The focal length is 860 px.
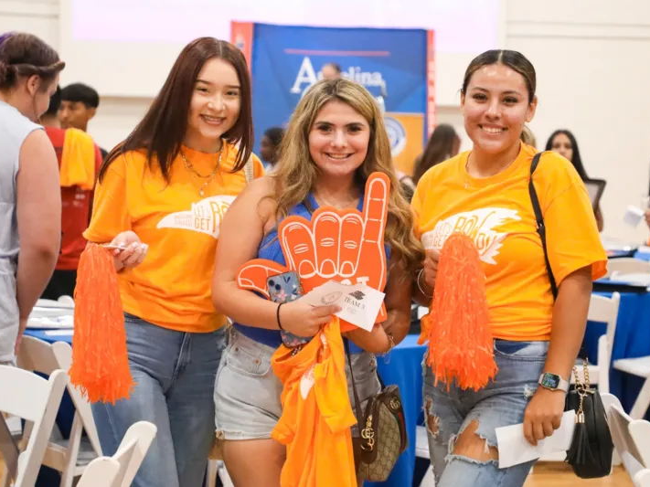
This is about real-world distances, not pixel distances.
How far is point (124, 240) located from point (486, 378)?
2.92ft

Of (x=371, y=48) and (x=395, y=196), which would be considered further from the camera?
(x=371, y=48)

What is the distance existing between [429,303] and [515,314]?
24cm

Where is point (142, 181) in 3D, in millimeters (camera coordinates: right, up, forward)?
(-462, 157, 2184)

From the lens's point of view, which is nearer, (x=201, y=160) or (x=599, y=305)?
(x=201, y=160)

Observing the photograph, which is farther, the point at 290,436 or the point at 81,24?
the point at 81,24

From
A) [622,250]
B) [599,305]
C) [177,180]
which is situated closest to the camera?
[177,180]

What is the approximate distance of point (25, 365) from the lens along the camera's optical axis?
2.99 m

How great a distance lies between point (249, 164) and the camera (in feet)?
7.75

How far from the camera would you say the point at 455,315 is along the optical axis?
1.78 meters

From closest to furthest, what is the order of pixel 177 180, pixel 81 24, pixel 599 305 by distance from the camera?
pixel 177 180
pixel 599 305
pixel 81 24

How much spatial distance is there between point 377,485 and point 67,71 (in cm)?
653

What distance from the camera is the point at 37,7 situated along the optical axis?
334 inches

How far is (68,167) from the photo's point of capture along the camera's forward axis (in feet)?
13.9

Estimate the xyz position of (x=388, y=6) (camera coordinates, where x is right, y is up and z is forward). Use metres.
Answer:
(0.65, 2.40, 8.72)

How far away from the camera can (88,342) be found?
1.96 m

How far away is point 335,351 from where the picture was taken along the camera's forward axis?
1845 millimetres

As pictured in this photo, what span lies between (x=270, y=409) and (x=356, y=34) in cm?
683

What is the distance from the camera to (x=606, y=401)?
6.25 ft

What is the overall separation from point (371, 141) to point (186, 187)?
50 centimetres

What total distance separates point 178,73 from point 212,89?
0.09 m

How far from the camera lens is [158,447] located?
2.07m

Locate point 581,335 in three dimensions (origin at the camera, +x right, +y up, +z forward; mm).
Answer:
(552, -198, 1839)
